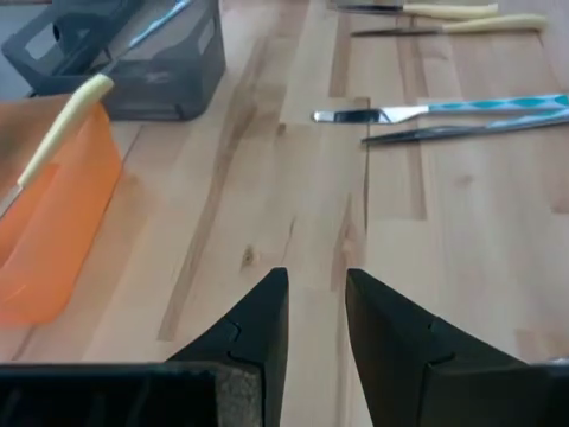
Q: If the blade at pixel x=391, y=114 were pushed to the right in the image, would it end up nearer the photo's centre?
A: no
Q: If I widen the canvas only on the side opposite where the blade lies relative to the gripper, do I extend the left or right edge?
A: left
